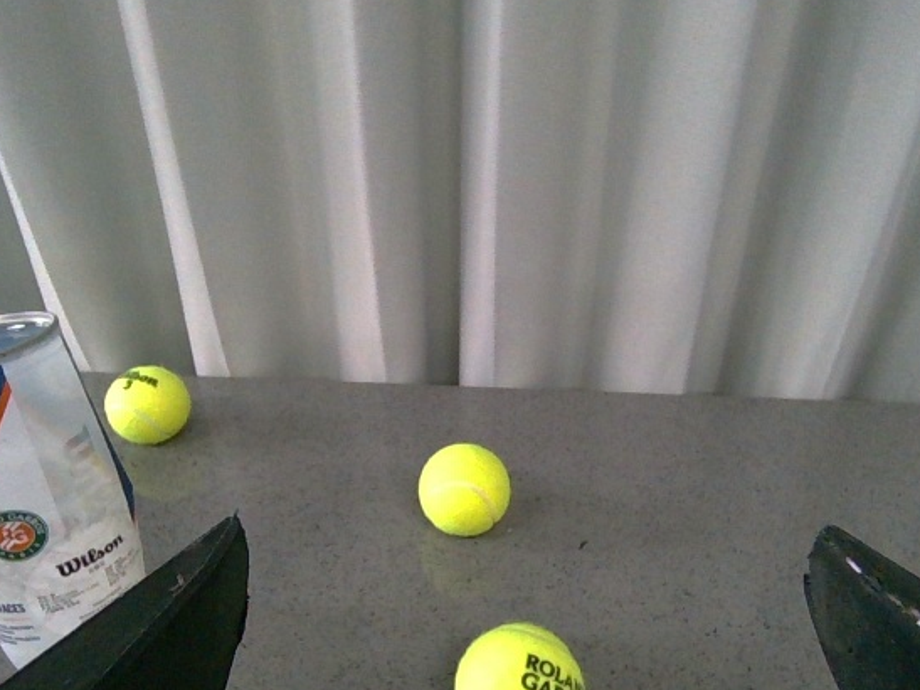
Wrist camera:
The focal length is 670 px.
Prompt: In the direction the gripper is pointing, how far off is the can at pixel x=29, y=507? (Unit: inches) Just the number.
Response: 5.9

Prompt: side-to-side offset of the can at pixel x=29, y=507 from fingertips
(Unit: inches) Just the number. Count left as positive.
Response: +7.8

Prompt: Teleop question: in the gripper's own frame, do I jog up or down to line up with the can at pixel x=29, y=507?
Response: down

